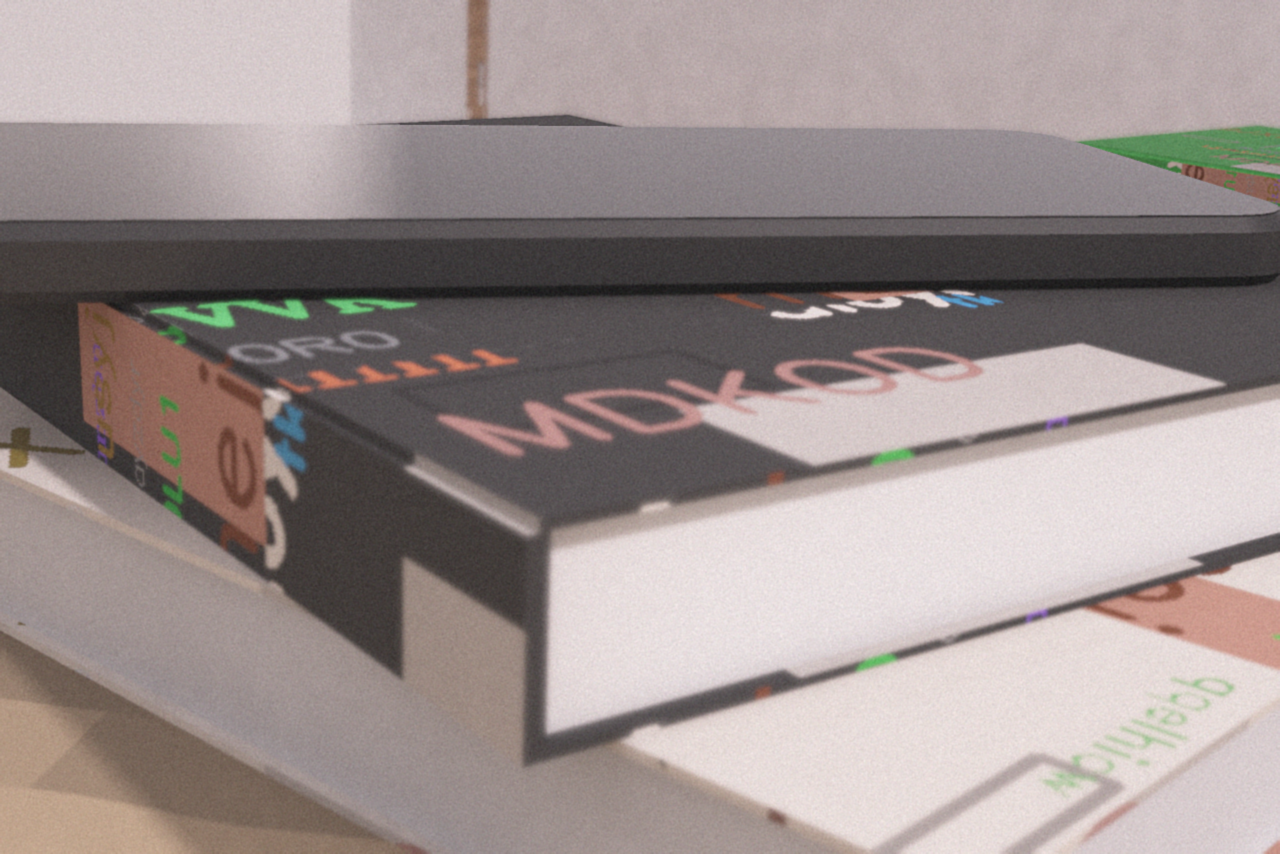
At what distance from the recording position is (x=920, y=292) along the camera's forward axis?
203mm

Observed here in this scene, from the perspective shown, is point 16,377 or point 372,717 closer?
point 372,717

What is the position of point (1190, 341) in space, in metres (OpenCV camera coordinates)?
(0.055, -0.009, 0.185)

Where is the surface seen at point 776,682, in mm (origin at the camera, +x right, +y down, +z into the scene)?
(11, 20, 144)

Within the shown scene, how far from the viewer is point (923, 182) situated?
0.738 feet

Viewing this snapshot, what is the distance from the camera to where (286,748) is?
16.8cm

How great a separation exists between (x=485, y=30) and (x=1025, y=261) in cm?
347.6

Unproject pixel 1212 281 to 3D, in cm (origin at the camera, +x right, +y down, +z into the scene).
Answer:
(6.5, -1.7, 21.0)

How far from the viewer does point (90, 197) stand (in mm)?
193

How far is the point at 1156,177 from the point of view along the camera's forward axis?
23.6cm

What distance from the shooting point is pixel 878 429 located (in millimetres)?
151

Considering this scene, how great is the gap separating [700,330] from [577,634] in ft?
0.18

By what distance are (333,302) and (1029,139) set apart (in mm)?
123

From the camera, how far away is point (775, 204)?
0.20 meters

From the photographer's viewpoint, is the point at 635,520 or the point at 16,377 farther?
the point at 16,377

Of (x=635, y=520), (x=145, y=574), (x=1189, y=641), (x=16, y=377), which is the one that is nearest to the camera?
(x=635, y=520)

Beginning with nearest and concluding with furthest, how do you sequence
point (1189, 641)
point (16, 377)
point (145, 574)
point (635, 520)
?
point (635, 520), point (1189, 641), point (145, 574), point (16, 377)

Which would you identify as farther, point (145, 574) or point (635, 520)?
point (145, 574)

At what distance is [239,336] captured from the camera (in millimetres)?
173

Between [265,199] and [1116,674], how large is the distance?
10.1cm

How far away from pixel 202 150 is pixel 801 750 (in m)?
0.13

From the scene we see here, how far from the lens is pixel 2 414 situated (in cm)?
21.0

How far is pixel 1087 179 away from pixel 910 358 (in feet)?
0.23
